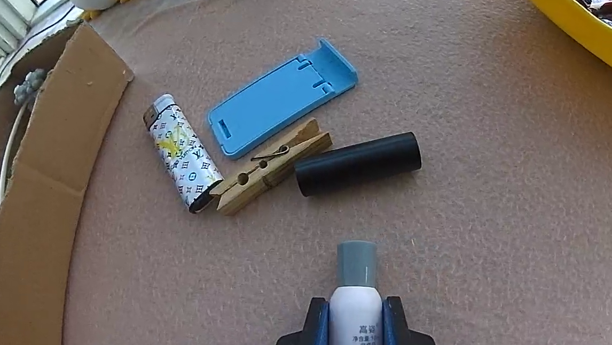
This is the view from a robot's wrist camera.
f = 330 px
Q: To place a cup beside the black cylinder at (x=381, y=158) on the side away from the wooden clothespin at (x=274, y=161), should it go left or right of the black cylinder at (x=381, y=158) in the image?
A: right
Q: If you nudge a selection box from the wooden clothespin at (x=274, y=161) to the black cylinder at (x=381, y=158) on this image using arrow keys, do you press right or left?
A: right
